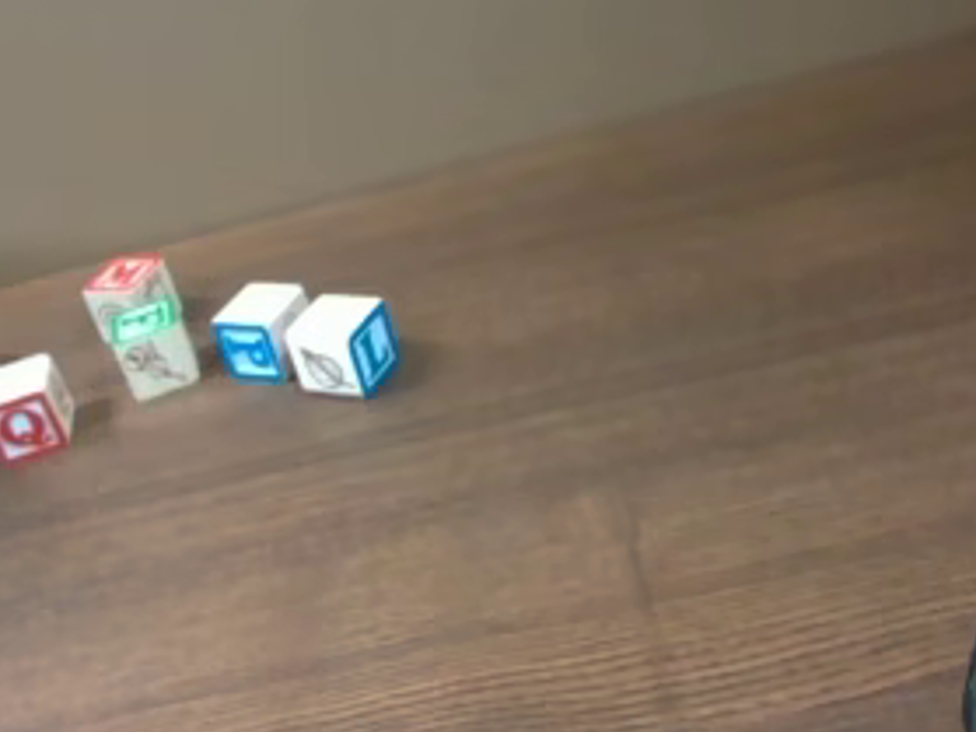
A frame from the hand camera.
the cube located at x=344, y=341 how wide 4.3 cm
